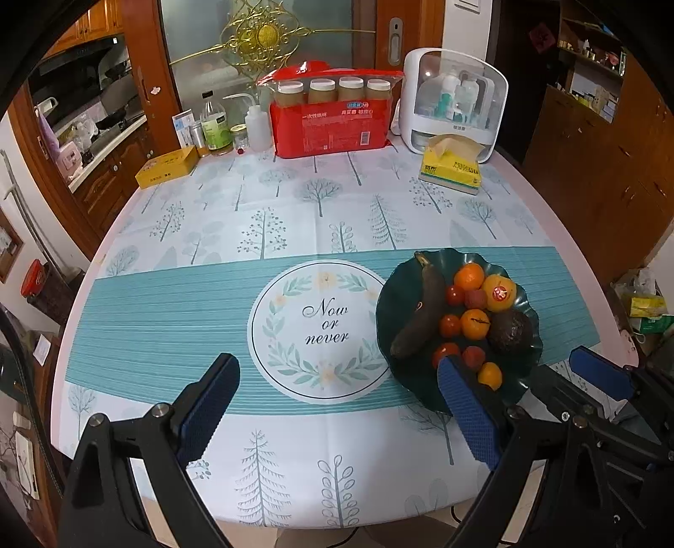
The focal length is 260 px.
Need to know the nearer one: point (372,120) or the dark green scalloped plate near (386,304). dark green scalloped plate near (386,304)
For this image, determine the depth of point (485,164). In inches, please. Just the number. 22.6
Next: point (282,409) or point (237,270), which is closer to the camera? point (282,409)
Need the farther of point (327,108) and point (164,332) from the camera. point (327,108)
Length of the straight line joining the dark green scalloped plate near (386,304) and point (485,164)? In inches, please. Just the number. 22.4
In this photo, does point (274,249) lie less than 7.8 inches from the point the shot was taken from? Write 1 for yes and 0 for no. 0
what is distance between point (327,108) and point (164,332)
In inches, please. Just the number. 20.6
